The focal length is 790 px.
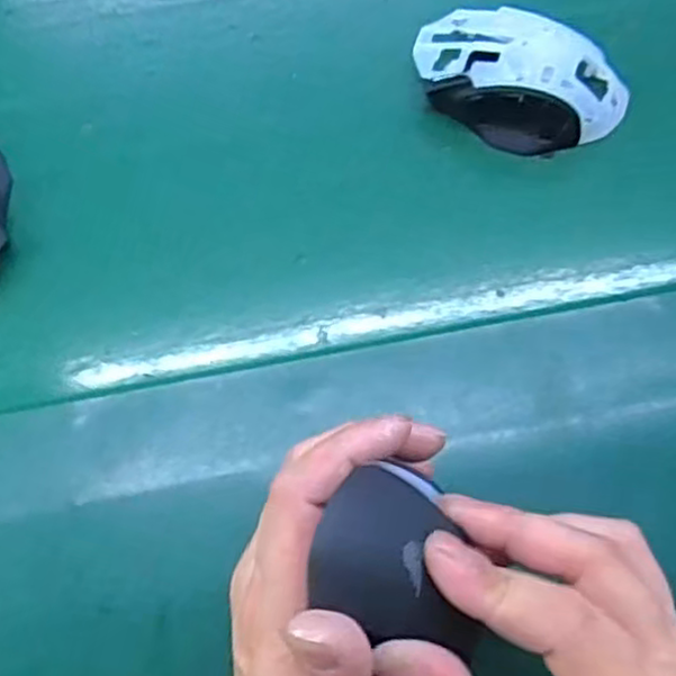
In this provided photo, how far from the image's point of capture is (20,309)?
401 mm

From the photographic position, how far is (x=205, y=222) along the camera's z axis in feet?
1.376

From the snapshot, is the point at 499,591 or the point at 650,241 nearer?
the point at 499,591

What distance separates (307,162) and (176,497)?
194 millimetres

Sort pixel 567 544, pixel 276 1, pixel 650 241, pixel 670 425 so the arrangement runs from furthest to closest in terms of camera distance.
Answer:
pixel 276 1
pixel 650 241
pixel 670 425
pixel 567 544

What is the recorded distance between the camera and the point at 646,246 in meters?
0.424

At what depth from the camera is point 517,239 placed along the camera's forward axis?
0.419 meters

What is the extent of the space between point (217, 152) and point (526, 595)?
0.970 ft

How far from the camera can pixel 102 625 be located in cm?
34.7

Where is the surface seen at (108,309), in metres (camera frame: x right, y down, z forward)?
(-0.118, -0.014, 0.403)

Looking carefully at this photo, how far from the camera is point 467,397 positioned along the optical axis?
380 millimetres

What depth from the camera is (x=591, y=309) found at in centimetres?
40.0

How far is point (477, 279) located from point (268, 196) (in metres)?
0.120

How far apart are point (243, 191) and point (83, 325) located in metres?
0.110

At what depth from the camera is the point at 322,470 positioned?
0.827 feet

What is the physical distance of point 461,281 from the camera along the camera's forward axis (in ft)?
1.345

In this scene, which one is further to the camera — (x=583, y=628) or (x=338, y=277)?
(x=338, y=277)

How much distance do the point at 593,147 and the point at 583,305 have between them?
102 millimetres

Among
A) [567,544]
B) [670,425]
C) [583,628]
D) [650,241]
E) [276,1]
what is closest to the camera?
[583,628]

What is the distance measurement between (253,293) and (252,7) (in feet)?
0.600

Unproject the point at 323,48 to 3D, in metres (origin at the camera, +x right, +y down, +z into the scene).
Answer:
(-0.009, -0.168, 0.459)

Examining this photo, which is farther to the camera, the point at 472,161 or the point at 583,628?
the point at 472,161

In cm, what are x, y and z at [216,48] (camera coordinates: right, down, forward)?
(-7.0, -16.7, 45.5)
